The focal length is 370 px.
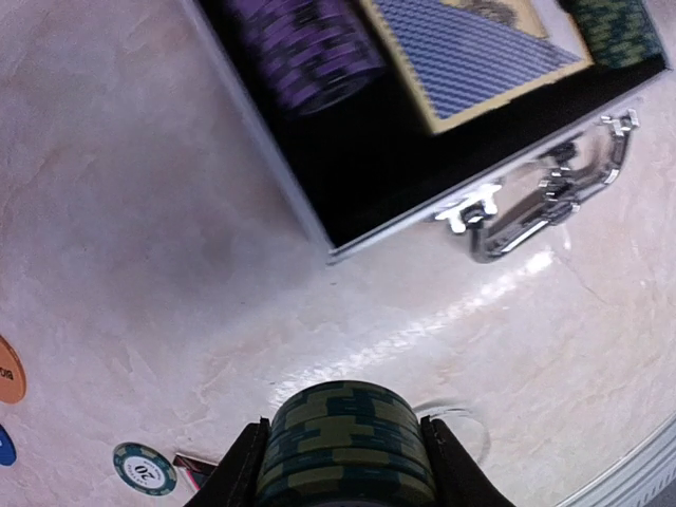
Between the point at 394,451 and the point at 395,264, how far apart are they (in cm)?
10.2

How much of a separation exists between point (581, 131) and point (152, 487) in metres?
0.285

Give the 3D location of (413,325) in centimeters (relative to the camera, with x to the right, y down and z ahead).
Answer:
(3.4, 3.3, 16.7)

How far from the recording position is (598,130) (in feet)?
0.513

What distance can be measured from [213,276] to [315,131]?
2.96 inches

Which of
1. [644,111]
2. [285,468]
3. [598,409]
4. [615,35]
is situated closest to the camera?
[285,468]

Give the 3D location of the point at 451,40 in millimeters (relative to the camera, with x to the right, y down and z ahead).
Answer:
(42, -80, 119)

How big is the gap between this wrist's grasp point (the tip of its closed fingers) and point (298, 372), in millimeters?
75

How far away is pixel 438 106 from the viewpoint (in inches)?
4.89

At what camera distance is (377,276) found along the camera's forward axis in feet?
0.528

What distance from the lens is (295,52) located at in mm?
101

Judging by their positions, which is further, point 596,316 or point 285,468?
point 596,316

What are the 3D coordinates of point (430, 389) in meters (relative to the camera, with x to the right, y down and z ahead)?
(0.046, 0.067, 0.175)

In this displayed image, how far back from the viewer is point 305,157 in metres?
0.122

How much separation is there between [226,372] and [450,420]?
0.117 meters

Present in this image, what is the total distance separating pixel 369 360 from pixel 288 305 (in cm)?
4.6

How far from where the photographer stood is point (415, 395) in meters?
0.175

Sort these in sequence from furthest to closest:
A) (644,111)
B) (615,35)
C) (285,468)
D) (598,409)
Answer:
1. (598,409)
2. (644,111)
3. (615,35)
4. (285,468)

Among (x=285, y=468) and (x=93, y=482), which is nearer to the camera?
(x=285, y=468)

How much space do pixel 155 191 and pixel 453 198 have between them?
4.73 inches

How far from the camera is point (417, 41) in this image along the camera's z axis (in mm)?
119

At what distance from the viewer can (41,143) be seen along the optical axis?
13.5cm

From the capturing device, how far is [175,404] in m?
0.165

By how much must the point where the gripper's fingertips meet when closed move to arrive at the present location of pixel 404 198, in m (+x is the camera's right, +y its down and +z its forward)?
(0.020, -0.070, 0.028)

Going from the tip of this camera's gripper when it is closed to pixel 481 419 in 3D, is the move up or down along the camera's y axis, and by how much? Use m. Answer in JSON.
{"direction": "down", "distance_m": 0.040}

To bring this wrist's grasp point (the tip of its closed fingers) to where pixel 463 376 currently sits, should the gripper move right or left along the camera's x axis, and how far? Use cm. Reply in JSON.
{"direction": "right", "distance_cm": 6.1}
